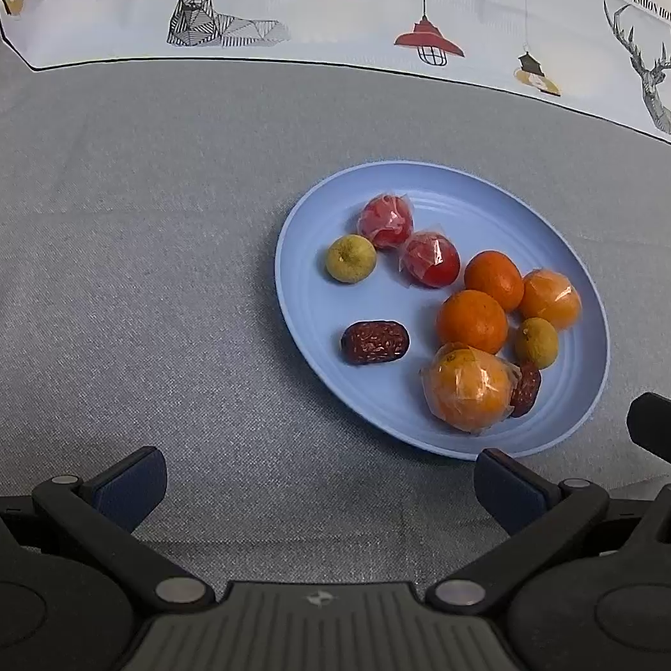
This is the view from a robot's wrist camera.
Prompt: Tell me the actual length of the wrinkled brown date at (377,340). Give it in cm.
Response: 3

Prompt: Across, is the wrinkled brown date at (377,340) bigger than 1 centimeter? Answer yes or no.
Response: yes

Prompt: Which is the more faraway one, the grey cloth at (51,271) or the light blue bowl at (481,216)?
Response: light blue bowl

